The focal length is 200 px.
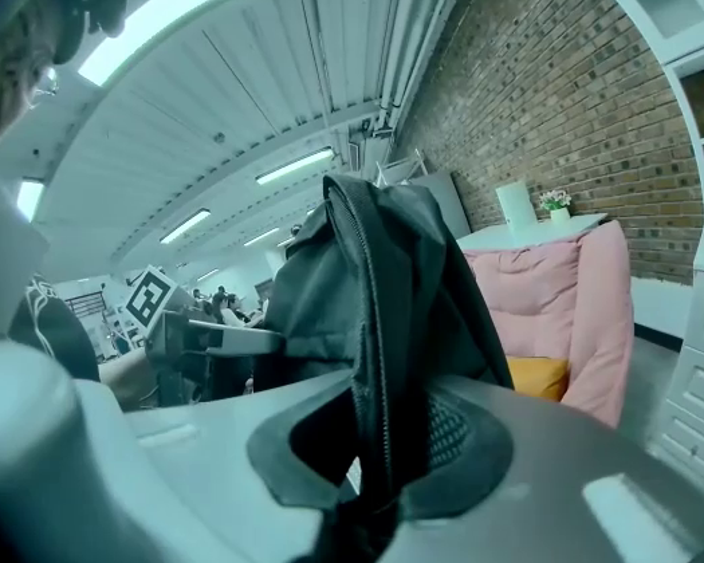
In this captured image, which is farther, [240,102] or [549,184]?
[240,102]

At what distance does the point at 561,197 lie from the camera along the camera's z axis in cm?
74.4

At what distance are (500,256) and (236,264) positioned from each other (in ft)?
16.028

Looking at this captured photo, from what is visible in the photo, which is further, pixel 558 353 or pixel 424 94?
pixel 424 94

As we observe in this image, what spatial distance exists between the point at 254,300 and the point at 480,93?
16.540 ft

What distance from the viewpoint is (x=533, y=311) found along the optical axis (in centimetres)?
46.2

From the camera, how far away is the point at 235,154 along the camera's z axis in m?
2.357

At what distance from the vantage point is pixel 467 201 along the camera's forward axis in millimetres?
1915

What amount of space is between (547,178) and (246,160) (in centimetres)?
329.3

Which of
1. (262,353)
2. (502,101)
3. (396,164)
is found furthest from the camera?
(396,164)

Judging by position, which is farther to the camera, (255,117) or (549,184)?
(255,117)

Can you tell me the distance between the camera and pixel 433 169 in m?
2.291

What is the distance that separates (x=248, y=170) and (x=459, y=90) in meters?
2.786

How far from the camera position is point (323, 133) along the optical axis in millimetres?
2359

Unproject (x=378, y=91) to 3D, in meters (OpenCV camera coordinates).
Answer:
(0.268, -2.483, 2.025)

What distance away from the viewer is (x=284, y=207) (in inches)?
163.48

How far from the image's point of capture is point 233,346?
0.198 meters

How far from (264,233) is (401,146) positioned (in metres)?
3.235

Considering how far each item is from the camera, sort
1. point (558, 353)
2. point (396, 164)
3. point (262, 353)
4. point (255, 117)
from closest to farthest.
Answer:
point (262, 353)
point (558, 353)
point (255, 117)
point (396, 164)

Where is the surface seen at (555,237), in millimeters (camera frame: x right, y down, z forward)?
(951, -196, 660)

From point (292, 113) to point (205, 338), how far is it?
2845 millimetres

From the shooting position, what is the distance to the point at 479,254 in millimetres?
648

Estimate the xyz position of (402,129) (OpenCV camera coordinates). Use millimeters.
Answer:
(710, -2307, 2535)
